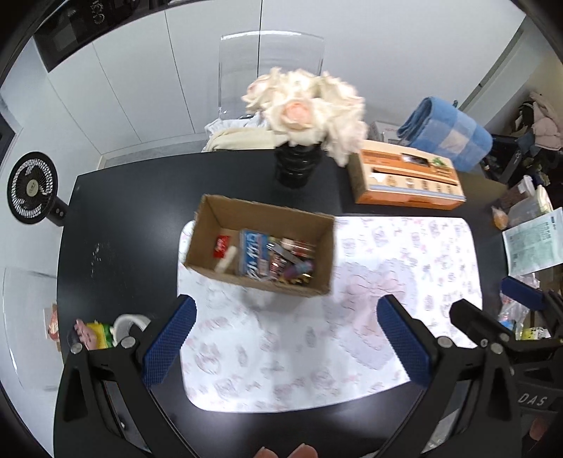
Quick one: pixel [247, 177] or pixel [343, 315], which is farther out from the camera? pixel [247, 177]
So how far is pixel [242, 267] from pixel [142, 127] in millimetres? 1361
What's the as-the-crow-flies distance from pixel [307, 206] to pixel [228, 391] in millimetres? 410
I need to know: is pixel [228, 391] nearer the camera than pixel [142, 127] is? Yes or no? Yes.
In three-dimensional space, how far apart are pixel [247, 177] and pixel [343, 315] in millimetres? 352
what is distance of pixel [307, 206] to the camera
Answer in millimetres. 452
